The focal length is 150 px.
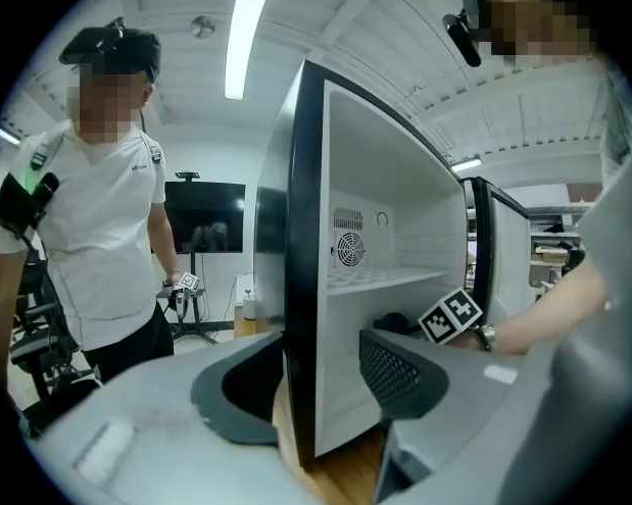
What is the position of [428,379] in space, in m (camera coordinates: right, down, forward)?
(0.040, 0.046, 0.038)

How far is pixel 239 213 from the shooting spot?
1.438 metres

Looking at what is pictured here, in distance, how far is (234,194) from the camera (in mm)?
1411

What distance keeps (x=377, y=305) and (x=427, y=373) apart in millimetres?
420

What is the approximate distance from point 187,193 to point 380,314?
185.0 cm

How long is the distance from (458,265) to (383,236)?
0.212m

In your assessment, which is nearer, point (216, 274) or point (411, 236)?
point (411, 236)

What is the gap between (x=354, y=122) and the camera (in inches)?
5.63

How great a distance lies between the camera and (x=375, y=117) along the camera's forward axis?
0.133 meters

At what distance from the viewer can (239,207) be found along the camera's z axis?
56.51 inches

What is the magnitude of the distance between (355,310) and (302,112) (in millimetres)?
410

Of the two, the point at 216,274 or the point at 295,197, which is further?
the point at 216,274

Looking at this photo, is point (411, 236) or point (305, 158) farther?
point (411, 236)

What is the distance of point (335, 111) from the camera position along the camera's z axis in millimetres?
128

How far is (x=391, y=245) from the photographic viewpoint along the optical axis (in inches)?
17.13

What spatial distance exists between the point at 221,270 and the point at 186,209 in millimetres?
785

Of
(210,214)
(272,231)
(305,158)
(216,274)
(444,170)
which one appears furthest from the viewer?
(216,274)

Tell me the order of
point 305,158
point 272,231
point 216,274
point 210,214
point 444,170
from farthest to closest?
point 216,274, point 210,214, point 444,170, point 272,231, point 305,158

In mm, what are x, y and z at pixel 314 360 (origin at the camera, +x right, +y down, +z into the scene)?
(-1, 76, 95)

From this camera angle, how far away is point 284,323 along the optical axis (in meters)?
0.099

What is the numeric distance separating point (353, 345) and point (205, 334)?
1.976 metres

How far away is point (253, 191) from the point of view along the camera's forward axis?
1.872m

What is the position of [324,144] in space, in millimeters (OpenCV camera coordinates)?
(6, -78, 98)
